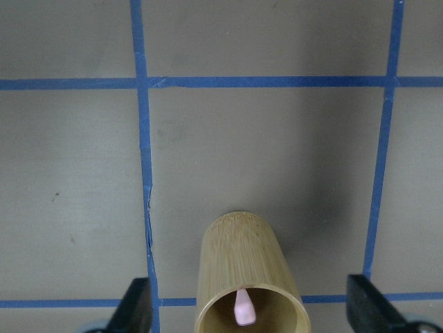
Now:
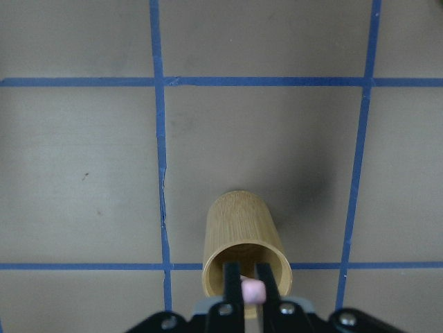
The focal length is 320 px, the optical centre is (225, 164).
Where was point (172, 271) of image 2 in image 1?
[160, 308]
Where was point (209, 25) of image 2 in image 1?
[201, 14]
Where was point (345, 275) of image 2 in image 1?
hidden
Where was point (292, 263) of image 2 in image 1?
[303, 298]
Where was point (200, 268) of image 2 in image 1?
[194, 304]
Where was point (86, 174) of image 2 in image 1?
[57, 194]
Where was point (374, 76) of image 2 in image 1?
[398, 75]
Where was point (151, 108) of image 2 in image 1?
[133, 115]
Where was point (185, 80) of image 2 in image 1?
[174, 80]
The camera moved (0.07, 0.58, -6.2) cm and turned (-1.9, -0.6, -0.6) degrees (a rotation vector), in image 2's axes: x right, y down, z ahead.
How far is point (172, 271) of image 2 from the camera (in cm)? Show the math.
Match in image 1: (160, 308)
Lens distortion: small
Without the rotation = (160, 308) rotated by (1.9, 0.6, 0.6) degrees = (163, 294)
Parallax in y = 294 − 271 = 23 px
Pixels from centre = 294 − 164 = 130 px
Depth = (focal length × move down − pixels from centre × move ahead) ÷ parallax = (320 × 0.58 − 130 × (-6.2)) ÷ 23 = (185.6 − (-806)) ÷ 23 = 991.6 ÷ 23 = 43.1 cm
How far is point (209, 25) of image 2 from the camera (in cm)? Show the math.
Match in image 1: (201, 14)
Lens distortion: small
Without the rotation = (201, 14) rotated by (1.9, 0.6, 0.6) degrees = (206, 1)
Parallax in y = 1 − 25 = -24 px
Pixels from centre = 1 − 164 = -163 px
Depth = (focal length × move down − pixels from centre × move ahead) ÷ parallax = (320 × 0.58 − (-163) × (-6.2)) ÷ (-24) = (185.6 − 1010.6) ÷ (-24) = -825 ÷ (-24) = 34.4 cm
